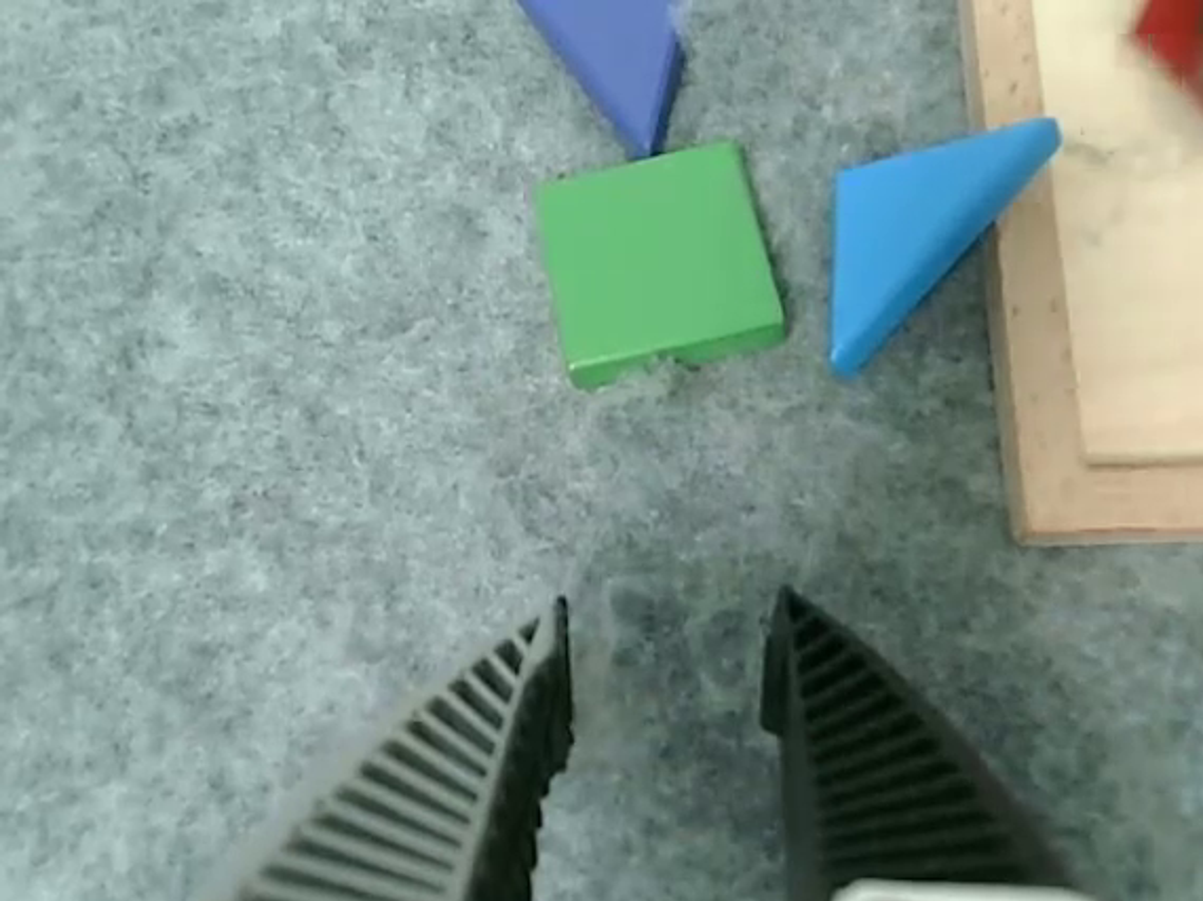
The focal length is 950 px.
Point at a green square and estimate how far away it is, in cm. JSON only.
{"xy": [655, 243], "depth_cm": 15.5}
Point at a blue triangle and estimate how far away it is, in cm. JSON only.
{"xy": [912, 209], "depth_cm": 14.7}
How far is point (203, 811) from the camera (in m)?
0.152
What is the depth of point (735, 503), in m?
0.155
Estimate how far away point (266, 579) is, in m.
0.159
